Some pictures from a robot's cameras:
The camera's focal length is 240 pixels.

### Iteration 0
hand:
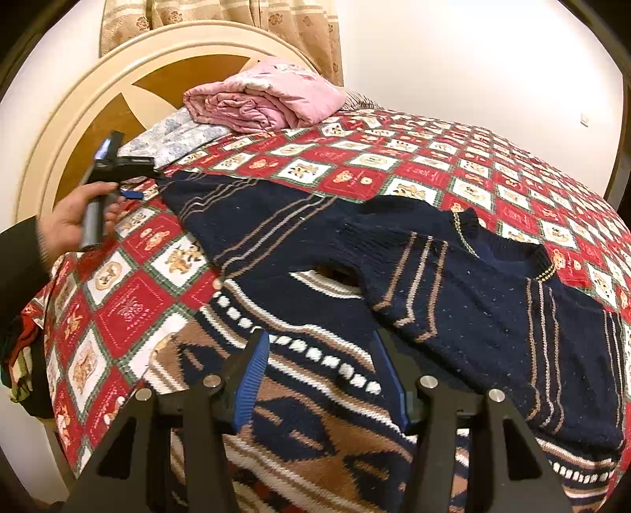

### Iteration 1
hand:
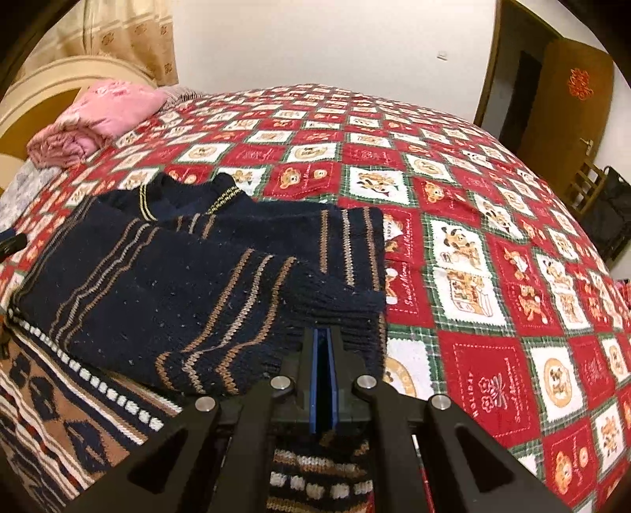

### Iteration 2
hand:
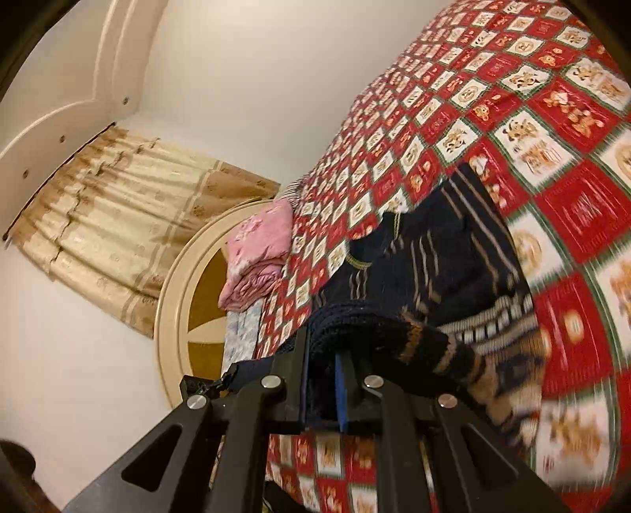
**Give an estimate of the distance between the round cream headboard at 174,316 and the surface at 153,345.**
approx 21.1 cm

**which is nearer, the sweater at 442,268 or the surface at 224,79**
Going with the sweater at 442,268.

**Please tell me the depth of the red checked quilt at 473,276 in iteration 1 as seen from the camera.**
It's roughly 20.5 cm from the lens.

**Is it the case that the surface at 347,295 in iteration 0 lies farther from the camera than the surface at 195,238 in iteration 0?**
No.

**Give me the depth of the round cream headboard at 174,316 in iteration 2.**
111.4 cm.

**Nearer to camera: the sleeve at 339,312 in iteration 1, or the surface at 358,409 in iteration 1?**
The nearer one is the surface at 358,409 in iteration 1.

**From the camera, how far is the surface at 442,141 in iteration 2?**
About 35.2 cm.

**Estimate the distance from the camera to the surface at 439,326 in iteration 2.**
I'd say 25.1 cm.

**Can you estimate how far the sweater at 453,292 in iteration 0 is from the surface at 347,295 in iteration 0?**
About 9.3 cm, straight-line.

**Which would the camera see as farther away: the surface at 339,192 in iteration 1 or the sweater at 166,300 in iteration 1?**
The surface at 339,192 in iteration 1.

